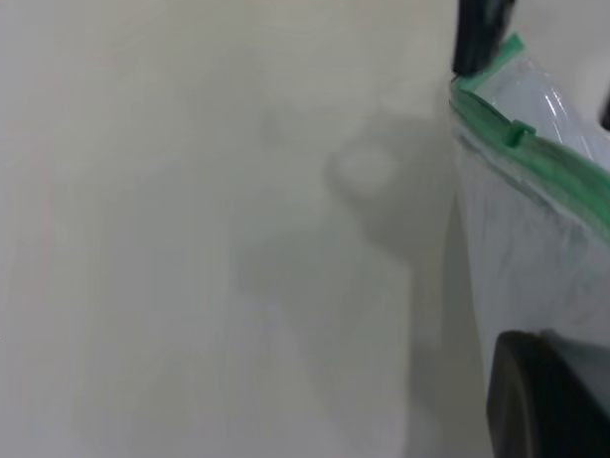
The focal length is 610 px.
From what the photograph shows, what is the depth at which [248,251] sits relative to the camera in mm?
359

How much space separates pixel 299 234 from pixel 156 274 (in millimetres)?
88

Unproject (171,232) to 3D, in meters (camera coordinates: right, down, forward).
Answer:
(-0.081, 0.002, 0.372)

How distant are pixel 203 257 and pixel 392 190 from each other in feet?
0.393

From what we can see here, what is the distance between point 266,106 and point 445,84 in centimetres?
11.6

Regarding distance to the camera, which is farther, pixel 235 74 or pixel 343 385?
pixel 235 74

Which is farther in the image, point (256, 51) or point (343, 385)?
point (256, 51)

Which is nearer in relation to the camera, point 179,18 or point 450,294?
point 450,294

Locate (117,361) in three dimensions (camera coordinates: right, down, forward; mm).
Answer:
(-104, 74, 343)

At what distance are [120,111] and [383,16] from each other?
0.190 m

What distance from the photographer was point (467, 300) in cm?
32.6

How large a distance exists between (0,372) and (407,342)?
23.1 cm

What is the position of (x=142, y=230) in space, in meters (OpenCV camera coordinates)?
(-0.099, 0.001, 0.375)

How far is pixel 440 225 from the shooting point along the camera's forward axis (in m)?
0.348

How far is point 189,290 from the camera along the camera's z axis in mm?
354

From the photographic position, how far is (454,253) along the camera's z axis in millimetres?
339

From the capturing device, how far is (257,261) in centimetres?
35.5

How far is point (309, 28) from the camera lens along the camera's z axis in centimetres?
42.6

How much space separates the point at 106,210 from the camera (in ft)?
1.264

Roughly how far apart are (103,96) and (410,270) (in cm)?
24.4

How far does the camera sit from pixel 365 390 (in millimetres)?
312
